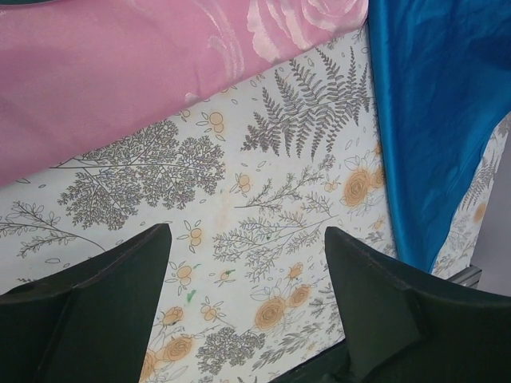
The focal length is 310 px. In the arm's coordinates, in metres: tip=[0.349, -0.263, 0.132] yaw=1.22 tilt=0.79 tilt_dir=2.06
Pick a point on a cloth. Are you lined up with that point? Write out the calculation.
Cloth: pixel (441, 53)
Where the gripper would land if lowered straight down: (167, 179)
Gap right in the image: about 0.330 m
Gap up in the image: about 0.106 m
Image right, in the arm's axes = (cos(yaw), sin(yaw)) = (cos(1.22), sin(1.22)) = (0.344, 0.939)
Image up, in the arm's axes = (-sin(yaw), cos(yaw)) = (-0.939, 0.344)
Move = gap right * image right + gap up * image up = 0.330 * (0.344, 0.939) + 0.106 * (-0.939, 0.344) = (0.014, 0.346) m
New position = tip + move = (0.349, -0.263) + (0.014, 0.346) = (0.363, 0.083) m
Distance to move = sqrt(0.014^2 + 0.346^2) = 0.346 m
Lined up (within 0.02 m)? 0.346 >= 0.02, so no
